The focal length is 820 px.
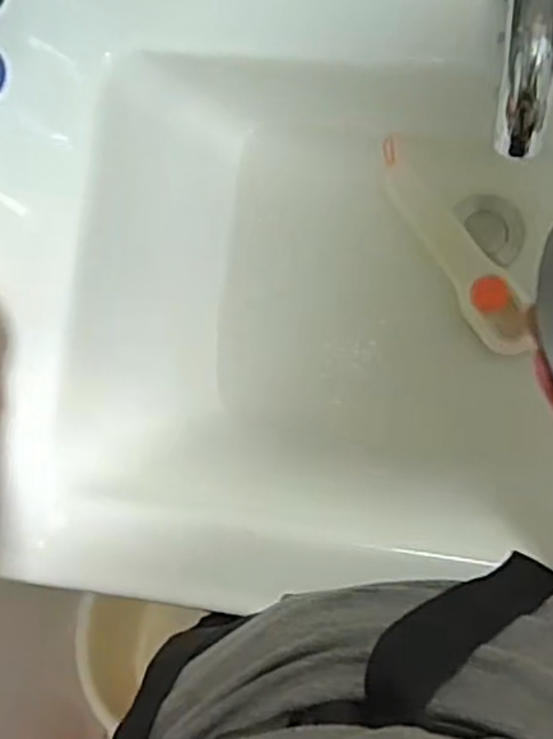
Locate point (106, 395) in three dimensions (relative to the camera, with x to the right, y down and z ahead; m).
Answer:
(-0.116, 0.019, 0.575)

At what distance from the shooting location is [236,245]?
2.027ft

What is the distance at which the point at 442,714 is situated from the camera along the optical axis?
1.028 ft

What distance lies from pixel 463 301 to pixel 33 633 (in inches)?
30.48

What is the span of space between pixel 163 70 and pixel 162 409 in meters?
0.23

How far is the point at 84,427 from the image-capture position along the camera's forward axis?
0.56 metres

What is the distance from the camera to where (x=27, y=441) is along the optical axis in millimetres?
551

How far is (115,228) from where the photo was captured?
56.7cm

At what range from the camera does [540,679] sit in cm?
33.1

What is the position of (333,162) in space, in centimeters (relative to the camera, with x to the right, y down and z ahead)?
(4.3, -15.1, 60.5)

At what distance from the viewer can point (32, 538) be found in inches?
21.26

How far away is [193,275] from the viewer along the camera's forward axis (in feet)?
1.99

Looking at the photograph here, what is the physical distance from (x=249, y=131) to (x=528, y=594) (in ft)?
1.23

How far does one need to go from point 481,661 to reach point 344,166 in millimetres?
386

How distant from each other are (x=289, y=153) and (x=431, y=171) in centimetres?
10.4

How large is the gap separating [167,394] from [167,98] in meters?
0.20

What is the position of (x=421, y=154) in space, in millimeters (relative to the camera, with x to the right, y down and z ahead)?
(107, -156, 599)

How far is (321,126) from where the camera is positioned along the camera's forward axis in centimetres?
60.0
